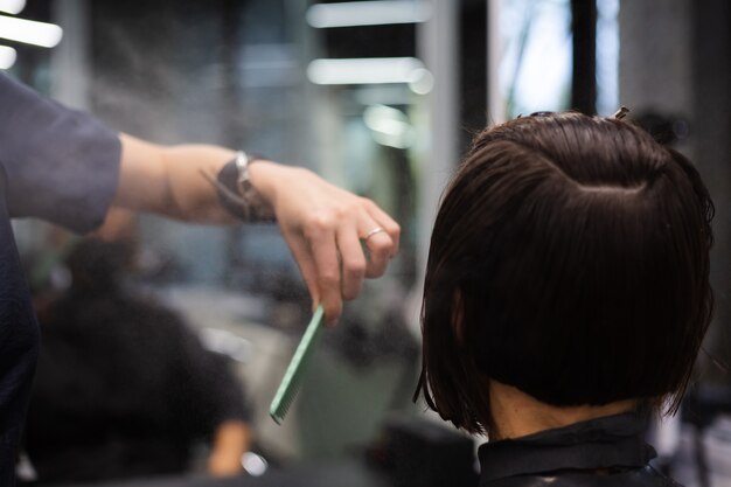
Input: From where this photo was taken, how far away is the green comb at (297,368)?
Output: 106.3 centimeters or so.
Input: What's the camera depth reading for the wristwatch at (243,190)?
Output: Looks like 120.7 centimeters.
